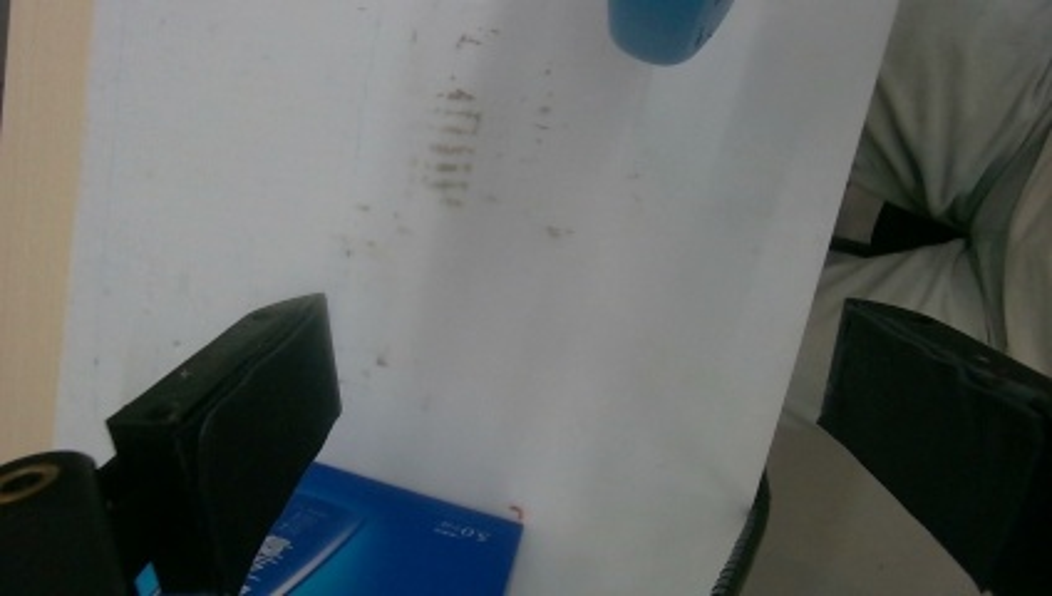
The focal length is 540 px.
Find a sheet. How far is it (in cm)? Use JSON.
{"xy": [621, 311], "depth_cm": 34.1}
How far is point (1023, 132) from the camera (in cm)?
39.7
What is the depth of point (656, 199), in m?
0.331
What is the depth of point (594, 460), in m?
0.353
